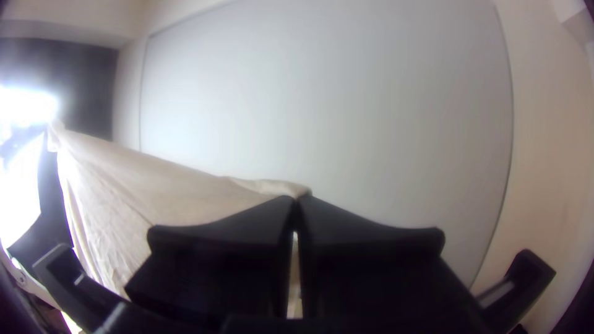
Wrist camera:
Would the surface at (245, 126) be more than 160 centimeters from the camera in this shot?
No
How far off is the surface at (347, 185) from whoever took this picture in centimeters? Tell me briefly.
Approximately 67.5 centimeters.
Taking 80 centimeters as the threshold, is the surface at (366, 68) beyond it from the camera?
No
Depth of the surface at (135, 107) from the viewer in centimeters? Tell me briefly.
Estimated at 104.2 centimeters.
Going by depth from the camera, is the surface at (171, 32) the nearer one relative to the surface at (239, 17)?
No
